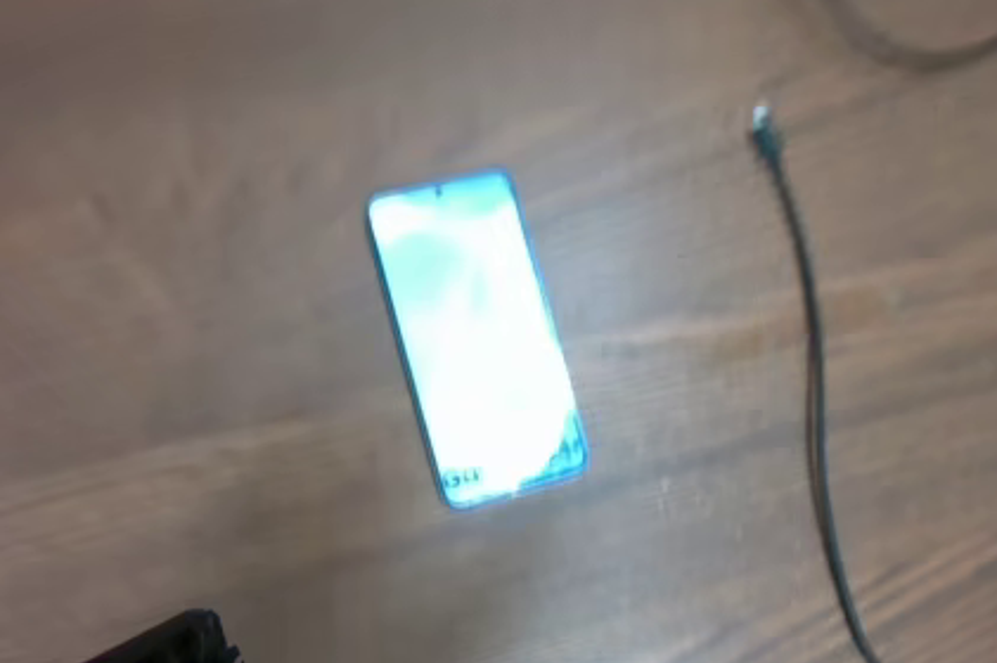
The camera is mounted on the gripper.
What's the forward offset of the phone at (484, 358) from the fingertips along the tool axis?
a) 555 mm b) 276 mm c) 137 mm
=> b) 276 mm
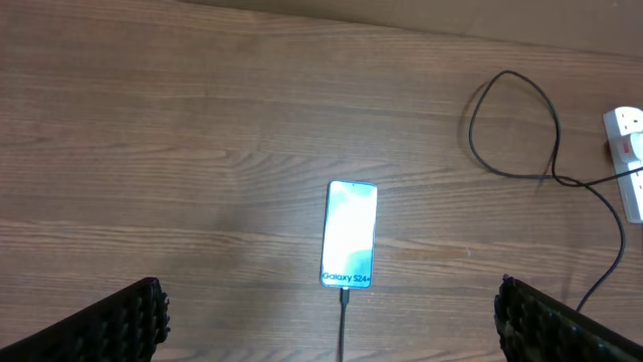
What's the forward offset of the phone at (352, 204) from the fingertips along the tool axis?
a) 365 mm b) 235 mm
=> a) 365 mm
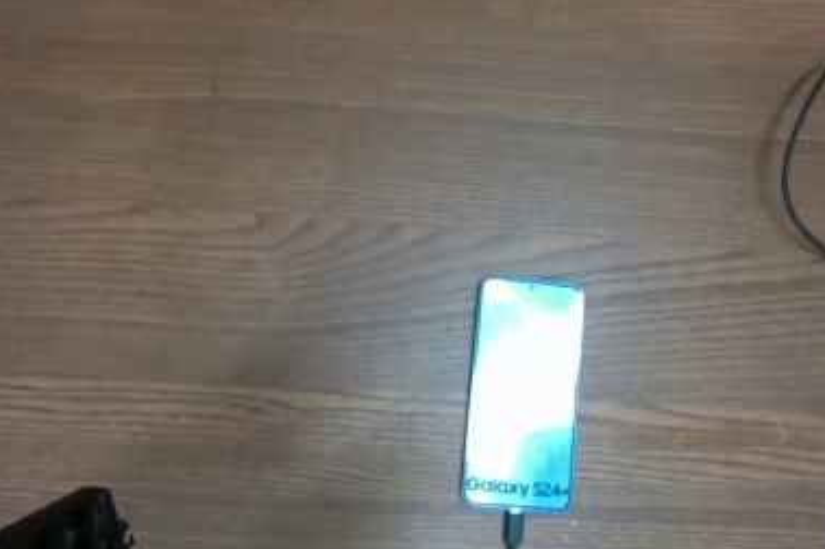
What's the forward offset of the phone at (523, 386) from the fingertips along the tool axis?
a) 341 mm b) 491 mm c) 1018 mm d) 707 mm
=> a) 341 mm
